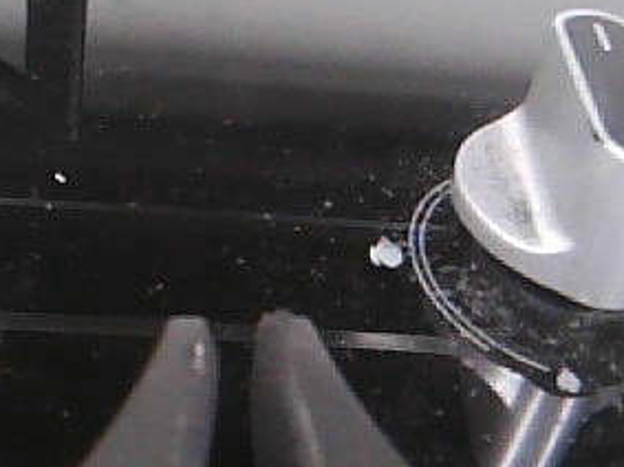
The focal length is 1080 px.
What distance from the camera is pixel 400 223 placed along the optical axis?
0.203 meters

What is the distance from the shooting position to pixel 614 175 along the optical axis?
165 mm

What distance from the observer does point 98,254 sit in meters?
0.187

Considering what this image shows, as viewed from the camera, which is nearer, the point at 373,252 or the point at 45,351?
the point at 45,351

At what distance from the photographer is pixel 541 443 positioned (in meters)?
0.171

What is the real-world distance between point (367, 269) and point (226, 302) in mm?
27

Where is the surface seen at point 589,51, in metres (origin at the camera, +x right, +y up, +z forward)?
(0.046, 0.030, 0.183)

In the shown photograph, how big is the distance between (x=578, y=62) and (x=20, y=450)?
0.105 meters

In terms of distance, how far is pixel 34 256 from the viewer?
0.604 feet

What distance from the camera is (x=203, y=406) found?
9.4 cm

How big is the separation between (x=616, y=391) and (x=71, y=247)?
92 millimetres

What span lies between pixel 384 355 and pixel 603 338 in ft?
0.128

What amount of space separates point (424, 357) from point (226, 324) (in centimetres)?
3.2

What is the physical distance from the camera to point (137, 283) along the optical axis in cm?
18.2

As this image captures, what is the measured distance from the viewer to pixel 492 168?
0.192m

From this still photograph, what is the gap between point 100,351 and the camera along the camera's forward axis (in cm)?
17.0

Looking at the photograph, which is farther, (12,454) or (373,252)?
(373,252)

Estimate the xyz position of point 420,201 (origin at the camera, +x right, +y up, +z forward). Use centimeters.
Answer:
(2.0, 0.6, 20.9)

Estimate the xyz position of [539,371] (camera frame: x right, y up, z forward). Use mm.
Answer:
(36, -21, 181)

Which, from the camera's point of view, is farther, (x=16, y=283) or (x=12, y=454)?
(x=16, y=283)

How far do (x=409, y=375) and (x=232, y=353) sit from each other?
2.8cm
